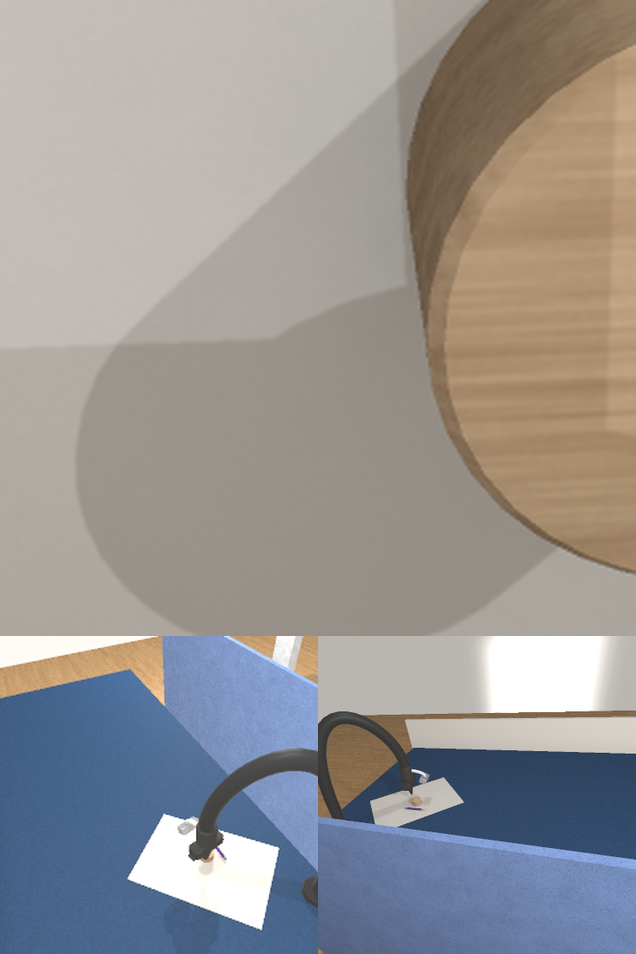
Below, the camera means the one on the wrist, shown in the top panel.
1. How far back from the lens is the point at (514, 232)? Roughly is fine.
9 cm
2. In terms of distance from the camera, does the point at (214, 214) exceed the point at (584, 592)? Write 1 for yes and 0 for no.
0
3. What's the distance from my viewpoint to the point at (527, 382)? Roughly is fine.
10 cm
4. Tell me the distance from the viewpoint to the point at (74, 101). Roughly is fine.
11 cm
5. What is the depth value of the point at (477, 432)? Roughly is fine.
10 cm
6. What's the camera's distance to the point at (298, 274)? Roughly is fine.
12 cm
7. Estimate, in the real 3D scene, the distance from the point at (514, 232) to the point at (298, 274). Roughly is fine.
4 cm
